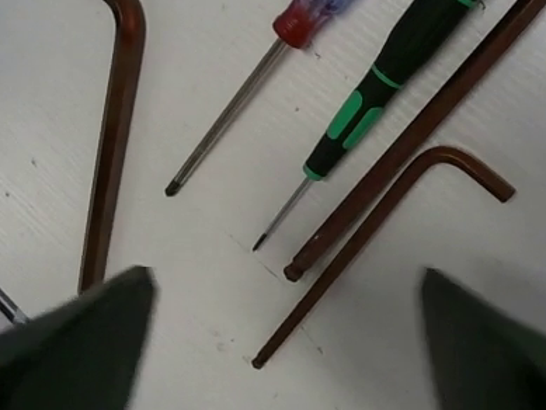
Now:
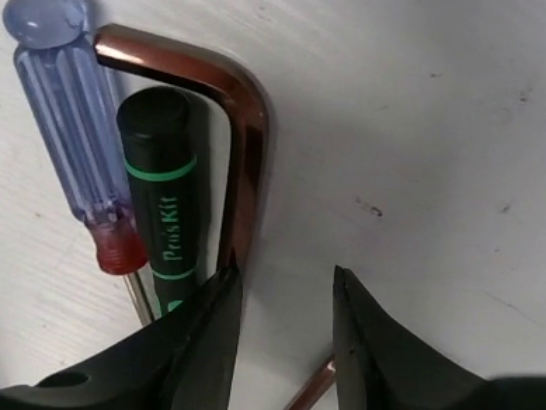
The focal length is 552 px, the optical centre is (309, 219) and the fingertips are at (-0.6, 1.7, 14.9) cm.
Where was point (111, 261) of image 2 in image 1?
[286, 25]
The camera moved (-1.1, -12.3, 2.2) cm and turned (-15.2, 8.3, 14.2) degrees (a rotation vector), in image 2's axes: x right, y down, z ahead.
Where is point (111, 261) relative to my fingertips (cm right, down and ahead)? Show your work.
Match in image 1: (286, 25)
Lens distortion: small
With the camera's turn undone = (286, 25) rotated by (15.2, -8.3, -14.2) degrees = (120, -142)
Disparity in y = -142 - 261 = -403 px
Pixels from centre = -142 - 219 = -361 px
Depth = (focal length * move down - pixels from centre * move ahead) / disparity = (552 * (-12.3) - (-361) * 2.2) / (-403) = (-6789.6 - (-794.2)) / (-403) = -5995.4 / (-403) = 14.9 cm
Right of the camera = (x - centre x) * depth / focal length = (111 - 309) * 14.9 / 552 = -5.3 cm
Down from the camera = (y - centre y) * depth / focal length = (261 - 219) * 14.9 / 552 = 1.1 cm
Offset = (right, down, depth) - fingertips = (-5.3, 1.1, 14.9) - (-0.6, 1.7, 14.9) = (-4.7, -0.6, 0.0) cm
Between the fingers? maybe
